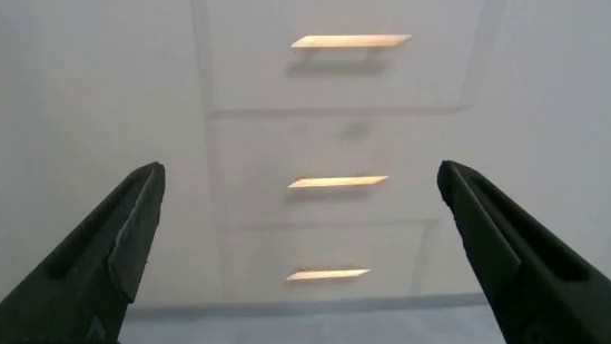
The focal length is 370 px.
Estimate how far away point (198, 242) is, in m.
0.724
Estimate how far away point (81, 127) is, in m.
0.572
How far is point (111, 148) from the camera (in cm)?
59.6
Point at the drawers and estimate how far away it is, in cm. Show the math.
Location: (351, 41)
Edges: (207, 47), (472, 47)
Apparent size = 472 - 207 = 265 px
Real size ≈ 39.3 cm
Distance = focal length × real size / apparent size = 370 × 39.3 / 265 = 54.9 cm
